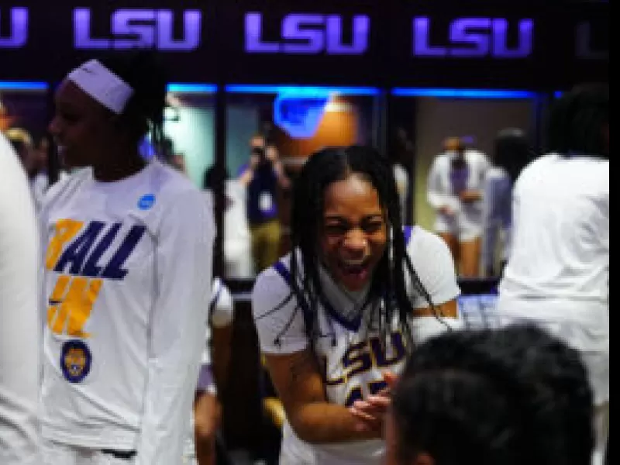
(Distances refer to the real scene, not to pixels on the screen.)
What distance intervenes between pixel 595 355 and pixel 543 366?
98.4 inches

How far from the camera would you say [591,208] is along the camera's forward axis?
3.79m

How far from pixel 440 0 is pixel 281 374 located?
22.2 ft

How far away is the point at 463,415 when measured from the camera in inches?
55.4

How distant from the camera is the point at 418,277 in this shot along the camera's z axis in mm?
2583

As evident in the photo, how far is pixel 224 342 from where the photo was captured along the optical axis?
16.4 ft

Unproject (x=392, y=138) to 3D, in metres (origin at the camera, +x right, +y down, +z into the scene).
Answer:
(0.66, -0.75, 9.28)

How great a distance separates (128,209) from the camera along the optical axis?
2.94 meters

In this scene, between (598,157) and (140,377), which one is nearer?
(140,377)

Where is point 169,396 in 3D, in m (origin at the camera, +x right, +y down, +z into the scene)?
(-0.33, 0.39, 2.74)

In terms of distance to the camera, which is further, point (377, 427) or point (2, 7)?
point (2, 7)

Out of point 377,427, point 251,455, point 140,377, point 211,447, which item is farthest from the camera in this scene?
point 251,455

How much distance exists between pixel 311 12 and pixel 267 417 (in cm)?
374

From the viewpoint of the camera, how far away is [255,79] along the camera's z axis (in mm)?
8686

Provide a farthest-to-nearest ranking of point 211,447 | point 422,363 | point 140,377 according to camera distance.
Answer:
1. point 211,447
2. point 140,377
3. point 422,363

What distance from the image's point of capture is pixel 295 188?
2639 mm

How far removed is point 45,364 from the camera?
117 inches

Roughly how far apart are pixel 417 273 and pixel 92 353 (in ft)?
2.85

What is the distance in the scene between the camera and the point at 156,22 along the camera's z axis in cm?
841

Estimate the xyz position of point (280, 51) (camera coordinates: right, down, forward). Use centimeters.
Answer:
(-22, -136, 868)

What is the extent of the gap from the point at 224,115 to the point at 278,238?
1.41 m

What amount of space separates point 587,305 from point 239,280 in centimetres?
431

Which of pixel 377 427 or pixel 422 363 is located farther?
pixel 377 427
